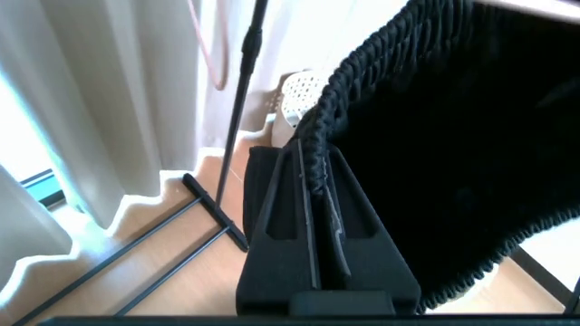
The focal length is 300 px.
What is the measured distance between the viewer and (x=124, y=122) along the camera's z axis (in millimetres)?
778

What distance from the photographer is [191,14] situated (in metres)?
0.65

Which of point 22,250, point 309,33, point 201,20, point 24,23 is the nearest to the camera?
point 24,23

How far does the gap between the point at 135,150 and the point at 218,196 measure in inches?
12.17

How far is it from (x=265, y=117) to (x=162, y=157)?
48.3cm

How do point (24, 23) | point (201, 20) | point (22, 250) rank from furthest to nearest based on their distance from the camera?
point (22, 250), point (201, 20), point (24, 23)

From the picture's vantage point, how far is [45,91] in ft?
1.79

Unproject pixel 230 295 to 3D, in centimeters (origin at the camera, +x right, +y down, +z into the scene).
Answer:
(-19.8, 46.0, 102.5)

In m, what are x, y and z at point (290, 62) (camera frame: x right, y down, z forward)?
(0.013, -0.423, 1.233)

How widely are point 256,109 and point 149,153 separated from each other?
0.49 m

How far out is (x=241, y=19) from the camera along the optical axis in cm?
79.4

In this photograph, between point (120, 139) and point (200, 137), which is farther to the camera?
point (200, 137)

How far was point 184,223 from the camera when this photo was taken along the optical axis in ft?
3.69

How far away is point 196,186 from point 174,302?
0.43m

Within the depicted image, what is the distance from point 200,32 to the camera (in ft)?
2.40

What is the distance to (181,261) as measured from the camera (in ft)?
3.43

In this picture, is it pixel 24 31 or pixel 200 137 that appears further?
pixel 200 137

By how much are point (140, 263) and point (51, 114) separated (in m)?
0.62

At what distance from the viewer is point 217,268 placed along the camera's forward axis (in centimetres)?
106.7

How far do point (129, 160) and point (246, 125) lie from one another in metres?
0.56

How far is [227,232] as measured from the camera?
1.14 meters

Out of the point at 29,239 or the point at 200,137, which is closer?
the point at 29,239

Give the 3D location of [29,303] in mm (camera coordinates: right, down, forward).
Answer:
(-767, 417, 871)
